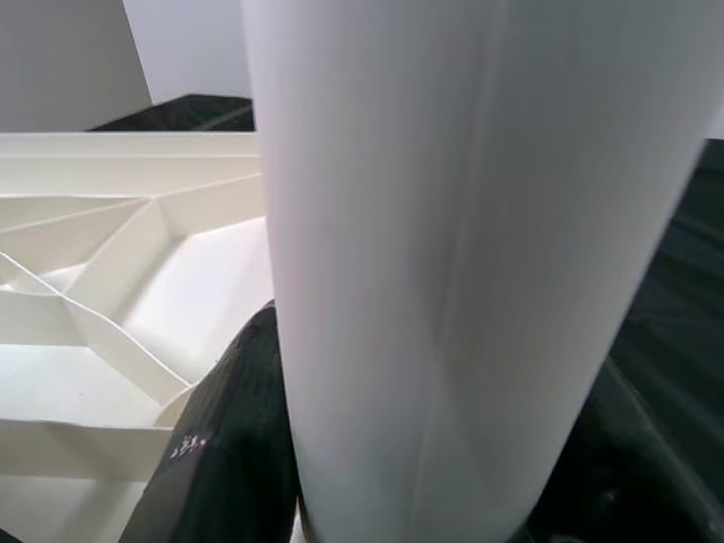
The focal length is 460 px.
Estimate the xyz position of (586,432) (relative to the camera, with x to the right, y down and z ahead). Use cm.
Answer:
(2.9, 2.2, 5.9)

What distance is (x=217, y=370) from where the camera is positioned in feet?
0.210

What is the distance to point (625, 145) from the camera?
1.79 inches

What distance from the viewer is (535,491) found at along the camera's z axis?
0.060 metres

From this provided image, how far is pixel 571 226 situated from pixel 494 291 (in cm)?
1.1

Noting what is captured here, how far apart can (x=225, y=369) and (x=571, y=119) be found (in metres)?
0.052

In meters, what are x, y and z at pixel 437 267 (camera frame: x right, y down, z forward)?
(0.009, 0.000, 0.053)

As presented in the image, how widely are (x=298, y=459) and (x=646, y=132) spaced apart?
0.189 feet

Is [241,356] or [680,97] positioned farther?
[241,356]

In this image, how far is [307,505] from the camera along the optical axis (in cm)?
6.5

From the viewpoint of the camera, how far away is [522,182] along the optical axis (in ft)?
0.156

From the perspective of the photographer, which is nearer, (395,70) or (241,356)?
(395,70)

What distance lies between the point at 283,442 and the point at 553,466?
0.036 meters

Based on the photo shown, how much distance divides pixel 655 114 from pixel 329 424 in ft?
0.161

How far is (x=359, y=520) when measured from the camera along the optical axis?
0.197 feet

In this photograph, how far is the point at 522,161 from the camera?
0.153ft

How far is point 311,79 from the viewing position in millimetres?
48

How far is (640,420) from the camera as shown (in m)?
0.059

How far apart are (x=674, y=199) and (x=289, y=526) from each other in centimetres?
6.4

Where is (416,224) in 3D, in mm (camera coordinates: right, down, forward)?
(6, -5, 51)
